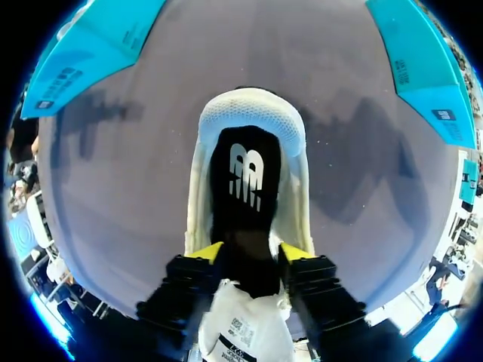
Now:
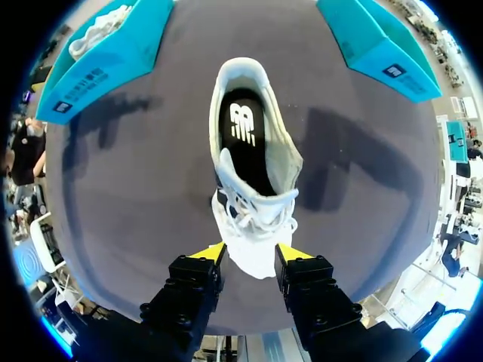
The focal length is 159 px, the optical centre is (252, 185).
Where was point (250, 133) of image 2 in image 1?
[256, 193]
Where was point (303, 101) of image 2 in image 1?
[337, 137]
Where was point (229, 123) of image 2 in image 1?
[226, 174]
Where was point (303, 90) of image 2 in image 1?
[340, 121]
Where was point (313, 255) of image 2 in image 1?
hidden
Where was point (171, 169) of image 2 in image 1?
[154, 204]
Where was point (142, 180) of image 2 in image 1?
[123, 207]
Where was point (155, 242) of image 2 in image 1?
[141, 267]
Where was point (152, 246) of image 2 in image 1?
[138, 268]
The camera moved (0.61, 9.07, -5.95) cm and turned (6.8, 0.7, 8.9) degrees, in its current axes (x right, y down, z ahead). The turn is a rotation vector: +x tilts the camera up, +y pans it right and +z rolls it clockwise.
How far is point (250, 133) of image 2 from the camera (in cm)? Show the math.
Match in image 1: (256, 193)
Lens distortion: small
Corrected for the turn = (256, 193) rotated by (-6.8, -0.7, -8.9) degrees = (257, 211)
Shift in y = 211 - 133 = 78 px
Pixels from centre = 211 - 185 = 26 px
Depth = (focal length * move down - pixels from centre * move ahead) / shift = (159 * 9.07 - 26 * (-5.95)) / 78 = (1442.13 - (-154.7)) / 78 = 1596.83 / 78 = 20.5 cm
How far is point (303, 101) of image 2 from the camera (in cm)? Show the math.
Match in image 1: (337, 137)
Lens distortion: too large to triangulate
Estimated depth: about 23.5 cm
